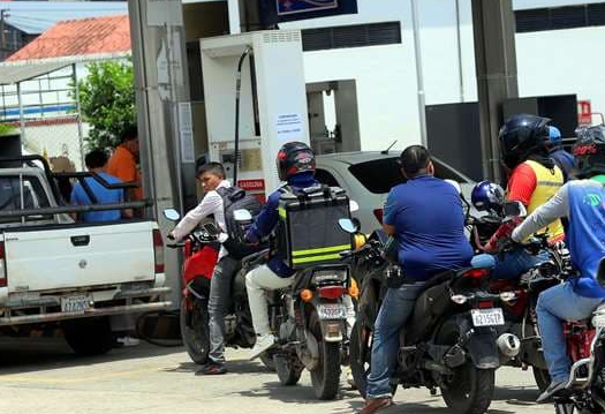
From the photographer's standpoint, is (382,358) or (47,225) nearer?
(382,358)

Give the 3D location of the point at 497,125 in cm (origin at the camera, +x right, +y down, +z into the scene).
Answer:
(238, -100, 2060)

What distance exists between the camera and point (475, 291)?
10485mm

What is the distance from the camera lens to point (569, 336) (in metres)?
9.24

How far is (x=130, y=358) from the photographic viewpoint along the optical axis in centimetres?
1624

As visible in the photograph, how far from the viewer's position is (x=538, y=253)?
1078 centimetres

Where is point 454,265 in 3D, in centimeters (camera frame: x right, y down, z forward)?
(97, 38, 1078)

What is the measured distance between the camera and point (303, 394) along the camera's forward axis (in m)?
12.6

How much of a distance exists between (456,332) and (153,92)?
8.30 metres

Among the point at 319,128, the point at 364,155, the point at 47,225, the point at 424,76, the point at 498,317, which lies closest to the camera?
the point at 498,317

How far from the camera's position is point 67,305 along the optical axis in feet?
49.0

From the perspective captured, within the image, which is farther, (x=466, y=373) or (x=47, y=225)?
(x=47, y=225)

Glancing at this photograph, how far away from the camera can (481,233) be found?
1146 centimetres

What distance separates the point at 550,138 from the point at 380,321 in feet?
6.20

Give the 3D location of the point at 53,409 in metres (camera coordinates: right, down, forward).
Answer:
(-1.85, 1.50, 12.56)

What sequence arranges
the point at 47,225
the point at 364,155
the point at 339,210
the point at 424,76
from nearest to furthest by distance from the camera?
the point at 339,210, the point at 47,225, the point at 364,155, the point at 424,76

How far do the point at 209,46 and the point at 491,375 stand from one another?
8801mm

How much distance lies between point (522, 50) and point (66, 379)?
111 feet

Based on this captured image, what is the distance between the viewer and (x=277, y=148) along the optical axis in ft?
58.7

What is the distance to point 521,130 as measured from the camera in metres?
11.1

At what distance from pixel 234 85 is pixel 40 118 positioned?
32.1m

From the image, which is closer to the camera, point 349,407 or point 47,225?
point 349,407

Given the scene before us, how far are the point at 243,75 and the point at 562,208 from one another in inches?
398
